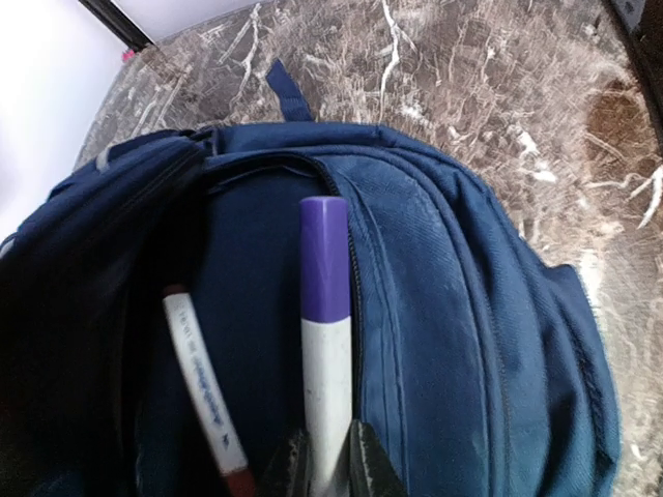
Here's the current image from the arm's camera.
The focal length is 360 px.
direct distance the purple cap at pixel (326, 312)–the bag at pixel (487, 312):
6.0 centimetres
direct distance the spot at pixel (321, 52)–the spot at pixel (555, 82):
21.9 centimetres
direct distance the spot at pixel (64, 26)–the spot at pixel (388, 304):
69.0 centimetres
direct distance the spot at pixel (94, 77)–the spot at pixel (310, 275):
67.1 centimetres
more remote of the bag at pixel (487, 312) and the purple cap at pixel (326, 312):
the bag
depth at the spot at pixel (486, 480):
8.9 centimetres
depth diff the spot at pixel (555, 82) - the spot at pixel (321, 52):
-9.9 centimetres
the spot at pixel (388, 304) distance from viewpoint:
11.7 centimetres
